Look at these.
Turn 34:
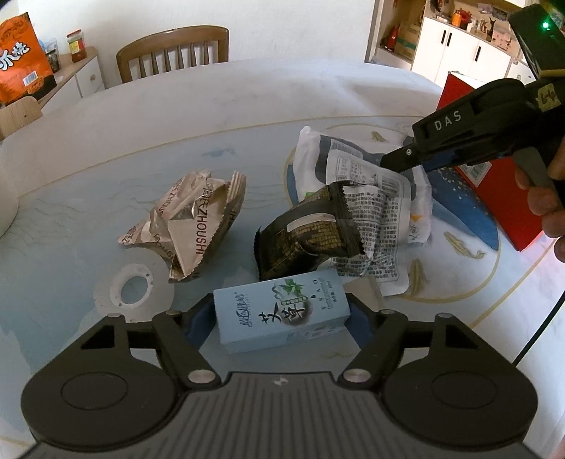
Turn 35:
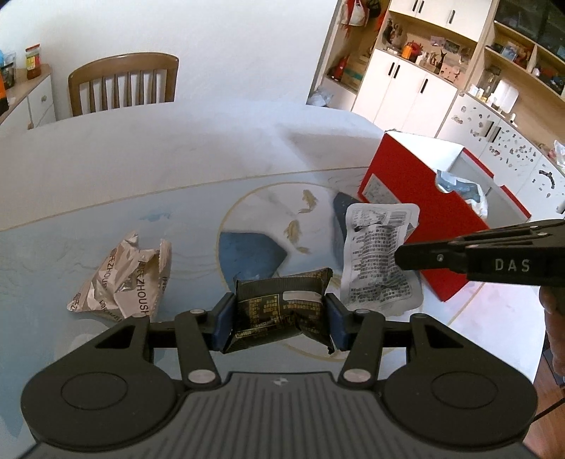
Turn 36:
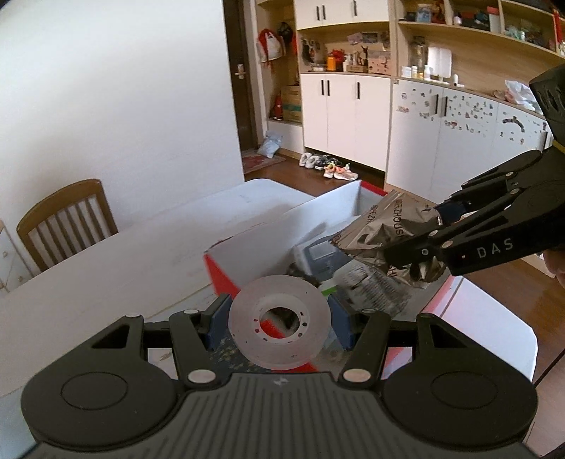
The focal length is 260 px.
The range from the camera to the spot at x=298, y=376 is six centimetres.
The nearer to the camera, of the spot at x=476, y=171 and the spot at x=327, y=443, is the spot at x=327, y=443.
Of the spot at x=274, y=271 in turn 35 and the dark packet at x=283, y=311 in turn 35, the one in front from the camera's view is the dark packet at x=283, y=311 in turn 35.
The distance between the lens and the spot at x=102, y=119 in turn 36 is one hundred two centimetres.
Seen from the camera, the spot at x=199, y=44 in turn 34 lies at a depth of eighty-two centimetres.
